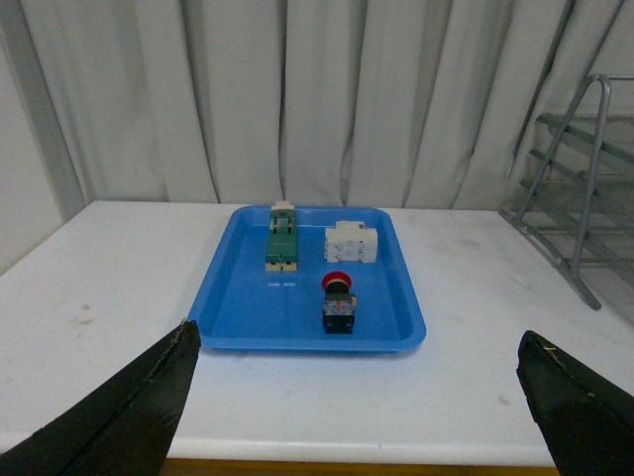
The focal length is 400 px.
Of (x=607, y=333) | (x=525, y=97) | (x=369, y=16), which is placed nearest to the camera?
(x=607, y=333)

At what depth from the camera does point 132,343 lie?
442mm

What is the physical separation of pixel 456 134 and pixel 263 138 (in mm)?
324

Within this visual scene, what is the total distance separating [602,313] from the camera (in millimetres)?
501

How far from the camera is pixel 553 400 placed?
0.282 feet

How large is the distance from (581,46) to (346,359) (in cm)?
55.9

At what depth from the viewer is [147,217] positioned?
698 mm

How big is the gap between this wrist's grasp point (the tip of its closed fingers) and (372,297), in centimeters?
42.4

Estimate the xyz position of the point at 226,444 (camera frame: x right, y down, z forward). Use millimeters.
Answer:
(-79, 176, 344)

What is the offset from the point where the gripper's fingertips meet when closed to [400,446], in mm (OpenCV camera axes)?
(65, 156, 242)

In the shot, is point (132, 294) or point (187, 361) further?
point (132, 294)

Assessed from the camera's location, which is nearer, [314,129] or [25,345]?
[25,345]

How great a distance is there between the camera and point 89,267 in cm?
56.7

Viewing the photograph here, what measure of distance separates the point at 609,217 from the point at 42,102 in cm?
82.0

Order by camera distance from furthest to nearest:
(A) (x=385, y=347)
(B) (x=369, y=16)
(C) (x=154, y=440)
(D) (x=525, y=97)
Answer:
(D) (x=525, y=97) > (B) (x=369, y=16) > (A) (x=385, y=347) > (C) (x=154, y=440)

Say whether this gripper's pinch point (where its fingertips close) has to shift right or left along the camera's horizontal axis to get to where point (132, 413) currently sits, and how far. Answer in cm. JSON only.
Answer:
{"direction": "left", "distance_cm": 4.2}

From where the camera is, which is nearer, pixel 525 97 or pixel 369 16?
pixel 369 16

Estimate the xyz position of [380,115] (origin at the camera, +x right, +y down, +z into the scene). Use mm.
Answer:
(104, -207, 637)

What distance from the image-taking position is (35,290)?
1.714 feet

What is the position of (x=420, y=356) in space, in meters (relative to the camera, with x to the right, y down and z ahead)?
(0.114, 0.124, 0.433)

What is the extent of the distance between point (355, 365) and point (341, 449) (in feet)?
0.310

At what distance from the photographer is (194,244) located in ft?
2.052

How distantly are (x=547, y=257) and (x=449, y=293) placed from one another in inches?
7.98

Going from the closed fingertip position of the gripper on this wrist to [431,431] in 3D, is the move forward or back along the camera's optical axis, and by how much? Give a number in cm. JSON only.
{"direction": "forward", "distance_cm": 25.4}

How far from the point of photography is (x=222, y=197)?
0.722 meters

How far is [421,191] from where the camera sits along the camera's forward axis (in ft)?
2.375
